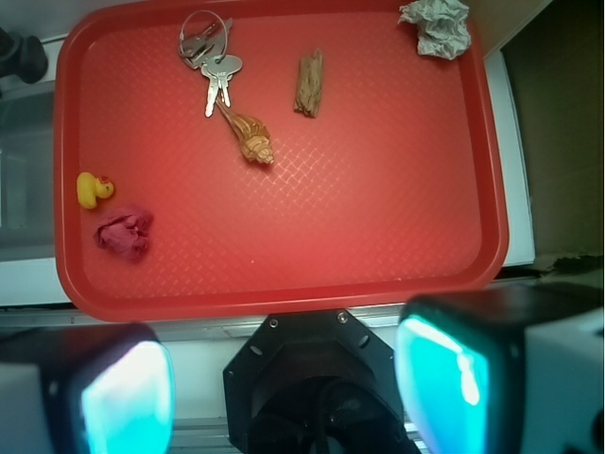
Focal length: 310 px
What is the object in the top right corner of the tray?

It is a crumpled wad of pale grey, paper-like material.

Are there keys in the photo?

Yes, there is a bunch of keys on a ring.

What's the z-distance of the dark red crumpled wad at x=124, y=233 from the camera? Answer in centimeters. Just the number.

27.0

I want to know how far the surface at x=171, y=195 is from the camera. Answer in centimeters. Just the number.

28.2

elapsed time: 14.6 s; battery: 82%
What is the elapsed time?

14.6 s

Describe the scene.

Several small items are spread out on a flat surface with raised edges, including a shell, a toy duck, some metal items and crumpled wads. Dark gripper parts with glowing cyan areas show at the bottom of the view.

